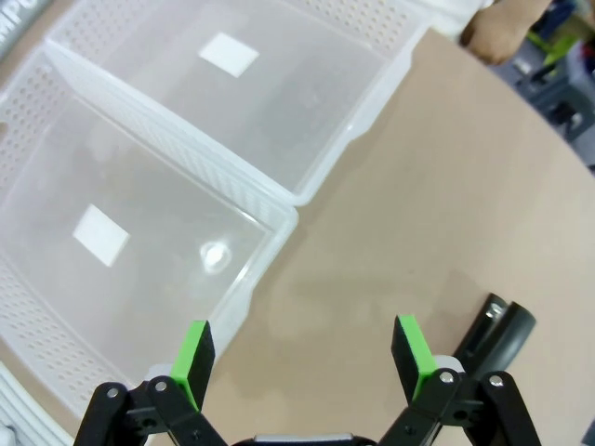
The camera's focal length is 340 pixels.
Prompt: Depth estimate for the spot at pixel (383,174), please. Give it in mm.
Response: 293 millimetres

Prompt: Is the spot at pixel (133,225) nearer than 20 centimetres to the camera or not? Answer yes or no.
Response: No

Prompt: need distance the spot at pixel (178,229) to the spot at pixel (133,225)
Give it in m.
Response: 0.041 metres

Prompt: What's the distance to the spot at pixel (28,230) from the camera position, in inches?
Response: 9.9 inches

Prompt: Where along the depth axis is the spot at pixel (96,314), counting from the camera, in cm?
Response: 24.9 centimetres

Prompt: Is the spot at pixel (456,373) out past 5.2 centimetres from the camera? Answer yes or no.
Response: Yes

